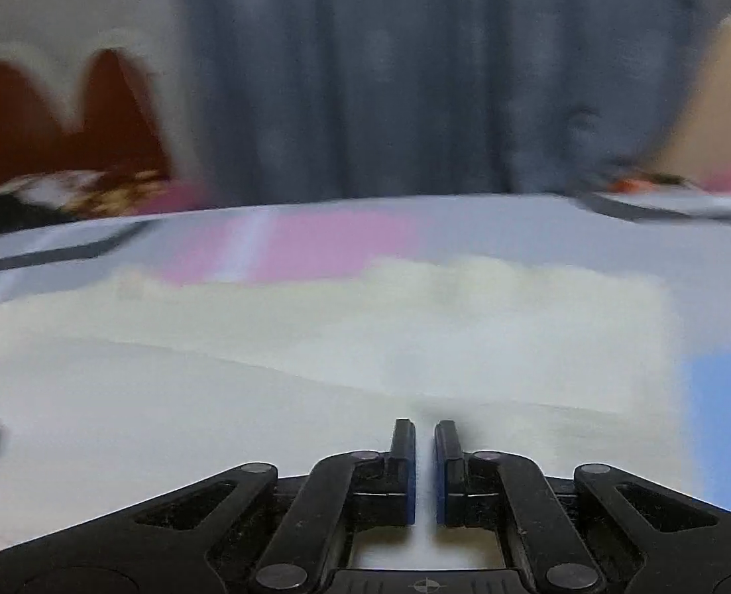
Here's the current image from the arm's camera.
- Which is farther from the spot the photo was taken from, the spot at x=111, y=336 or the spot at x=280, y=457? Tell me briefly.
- The spot at x=111, y=336 sits farther back.
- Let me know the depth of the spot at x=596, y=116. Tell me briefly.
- Maybe 91.7 cm.
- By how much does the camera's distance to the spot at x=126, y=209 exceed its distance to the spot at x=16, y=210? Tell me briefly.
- Close to 29.2 cm.
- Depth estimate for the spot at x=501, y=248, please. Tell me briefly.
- That's 24.3 cm.
